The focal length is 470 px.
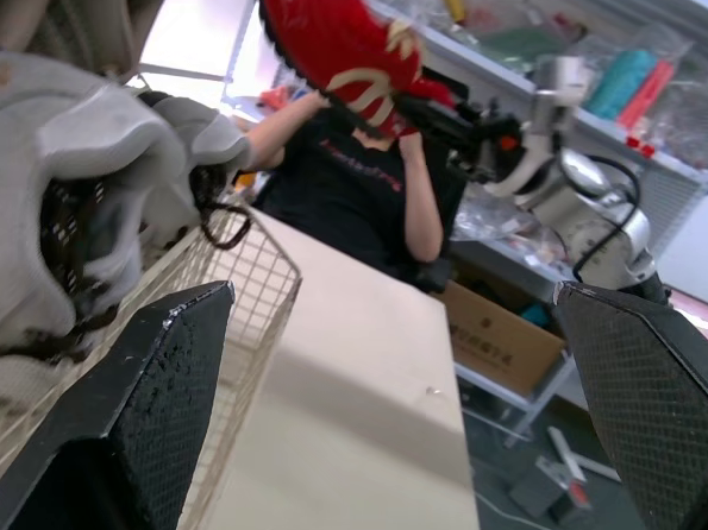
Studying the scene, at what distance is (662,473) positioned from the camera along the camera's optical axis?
0.07m

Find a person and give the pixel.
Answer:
(362,200)

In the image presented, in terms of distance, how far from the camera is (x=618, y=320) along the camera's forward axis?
0.08 m

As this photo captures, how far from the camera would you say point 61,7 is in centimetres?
18.4

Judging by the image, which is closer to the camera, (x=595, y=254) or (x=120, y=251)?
(x=120, y=251)

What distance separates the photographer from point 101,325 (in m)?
0.14

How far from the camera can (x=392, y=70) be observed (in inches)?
12.69

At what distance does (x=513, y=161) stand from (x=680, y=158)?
1318 mm

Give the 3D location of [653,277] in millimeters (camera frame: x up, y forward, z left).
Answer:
(-11, 404, -261)

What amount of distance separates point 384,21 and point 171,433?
0.30 meters

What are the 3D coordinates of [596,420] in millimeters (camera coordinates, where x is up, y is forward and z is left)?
(-28, 85, -45)

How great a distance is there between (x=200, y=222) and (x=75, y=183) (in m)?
0.11

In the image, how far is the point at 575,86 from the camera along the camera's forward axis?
0.35 meters

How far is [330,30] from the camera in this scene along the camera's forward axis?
11.25 inches

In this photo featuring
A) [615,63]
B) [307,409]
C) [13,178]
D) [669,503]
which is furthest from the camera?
[615,63]

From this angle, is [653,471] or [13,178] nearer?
[653,471]

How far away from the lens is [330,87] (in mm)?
314

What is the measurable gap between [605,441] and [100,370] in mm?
83
